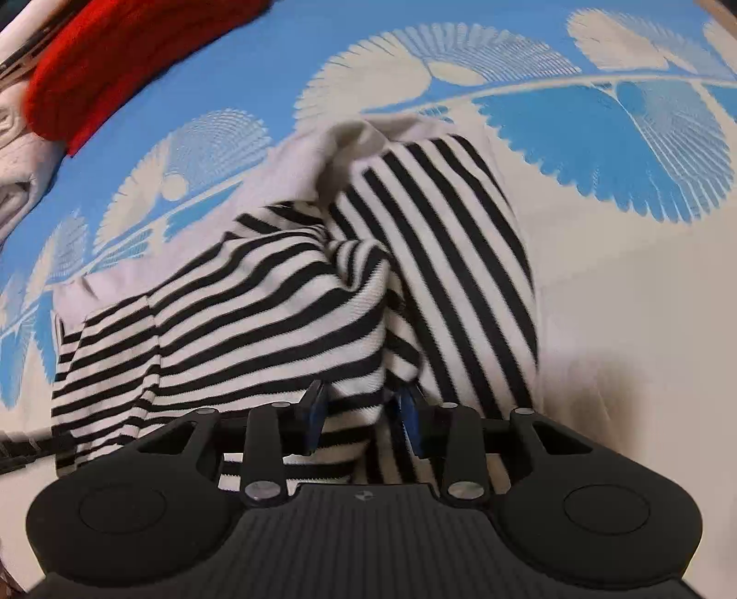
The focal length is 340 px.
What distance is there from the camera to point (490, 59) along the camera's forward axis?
10.37 inches

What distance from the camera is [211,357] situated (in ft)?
0.590

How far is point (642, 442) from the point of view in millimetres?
142

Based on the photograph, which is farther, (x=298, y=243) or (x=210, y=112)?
(x=210, y=112)

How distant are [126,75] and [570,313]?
78.0 cm

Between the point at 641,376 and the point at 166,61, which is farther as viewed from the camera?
the point at 166,61

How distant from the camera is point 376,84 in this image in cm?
29.0

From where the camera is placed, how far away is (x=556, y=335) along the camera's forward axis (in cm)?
17.9

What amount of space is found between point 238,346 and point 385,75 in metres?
0.296

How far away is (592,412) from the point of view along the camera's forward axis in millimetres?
160

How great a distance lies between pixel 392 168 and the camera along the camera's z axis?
0.229 m

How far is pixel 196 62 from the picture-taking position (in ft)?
1.530

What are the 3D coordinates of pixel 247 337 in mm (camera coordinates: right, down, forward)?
(-65, 15, 175)

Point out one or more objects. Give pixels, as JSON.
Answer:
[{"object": "black-and-white striped garment", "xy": [284, 314]}]

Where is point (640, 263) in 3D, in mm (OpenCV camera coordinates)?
(179, -31, 173)

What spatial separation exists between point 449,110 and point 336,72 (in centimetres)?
15.4

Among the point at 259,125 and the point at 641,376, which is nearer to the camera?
the point at 641,376

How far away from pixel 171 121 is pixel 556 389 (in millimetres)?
576
